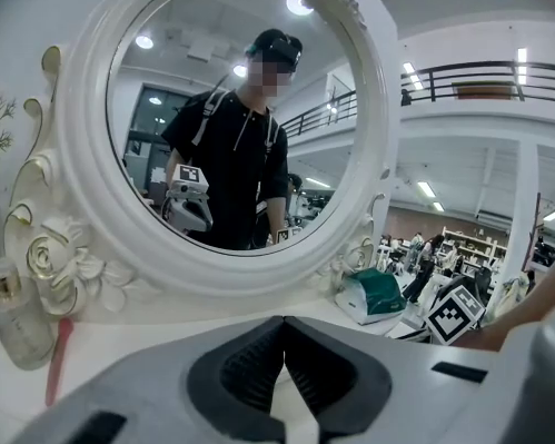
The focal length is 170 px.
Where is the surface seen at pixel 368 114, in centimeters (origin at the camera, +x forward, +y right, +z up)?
(32.9, 21.0, 25.6)

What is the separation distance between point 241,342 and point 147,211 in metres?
0.177

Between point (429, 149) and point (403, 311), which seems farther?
point (429, 149)

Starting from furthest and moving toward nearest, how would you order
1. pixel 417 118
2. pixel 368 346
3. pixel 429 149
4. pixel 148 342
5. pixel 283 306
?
pixel 429 149, pixel 417 118, pixel 283 306, pixel 148 342, pixel 368 346

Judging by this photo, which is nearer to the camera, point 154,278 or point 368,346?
point 368,346

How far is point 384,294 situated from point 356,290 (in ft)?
0.191

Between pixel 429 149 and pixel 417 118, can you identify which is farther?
pixel 429 149

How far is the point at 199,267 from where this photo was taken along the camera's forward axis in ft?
0.601

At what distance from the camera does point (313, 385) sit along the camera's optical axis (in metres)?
0.066

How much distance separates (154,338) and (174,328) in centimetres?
3.0

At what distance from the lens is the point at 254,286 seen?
0.225 meters

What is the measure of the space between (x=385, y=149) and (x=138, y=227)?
47.1 centimetres

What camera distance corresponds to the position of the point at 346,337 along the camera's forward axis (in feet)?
0.233

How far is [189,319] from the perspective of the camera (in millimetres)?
200

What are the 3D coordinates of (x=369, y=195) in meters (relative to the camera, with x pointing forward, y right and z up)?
(0.332, 0.197, 0.059)

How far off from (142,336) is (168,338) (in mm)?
34

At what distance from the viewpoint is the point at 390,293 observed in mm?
280

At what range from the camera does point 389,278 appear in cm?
29.7

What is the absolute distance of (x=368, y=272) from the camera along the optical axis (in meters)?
0.311

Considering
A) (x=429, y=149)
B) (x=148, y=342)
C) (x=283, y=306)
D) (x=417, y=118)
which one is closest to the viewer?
(x=148, y=342)

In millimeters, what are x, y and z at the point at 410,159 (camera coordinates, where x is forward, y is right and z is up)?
(2679, 2589, 1262)

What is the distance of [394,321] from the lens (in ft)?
0.906

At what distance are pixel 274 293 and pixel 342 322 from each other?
140 millimetres
